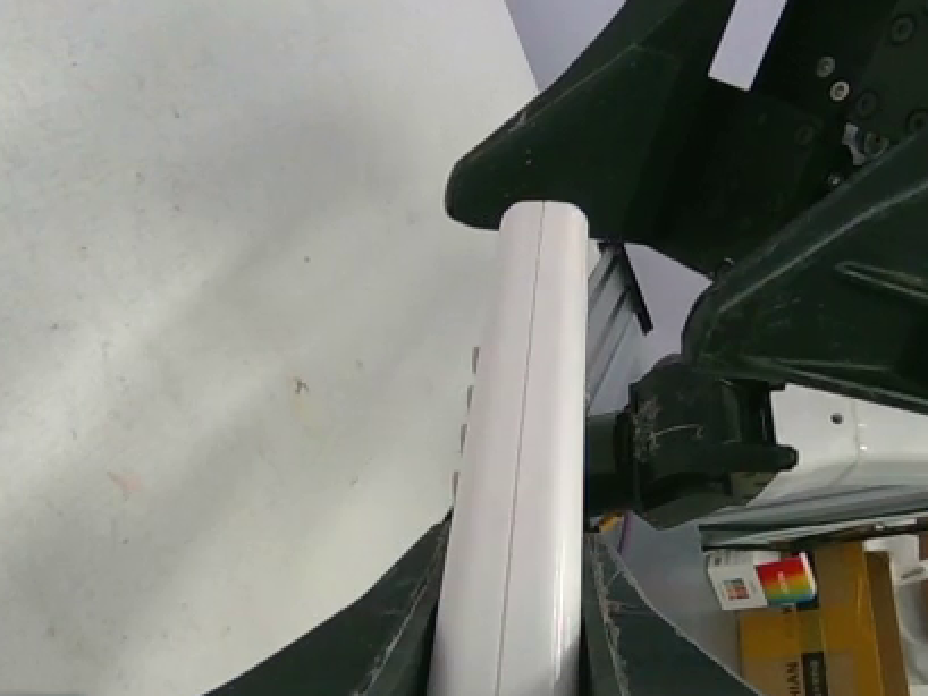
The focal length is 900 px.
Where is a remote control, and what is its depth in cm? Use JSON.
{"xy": [527, 345], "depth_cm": 13.3}
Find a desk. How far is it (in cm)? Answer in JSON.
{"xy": [100, 300], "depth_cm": 29.4}
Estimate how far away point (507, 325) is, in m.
0.14
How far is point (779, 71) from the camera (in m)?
0.24
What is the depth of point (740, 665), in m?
0.93
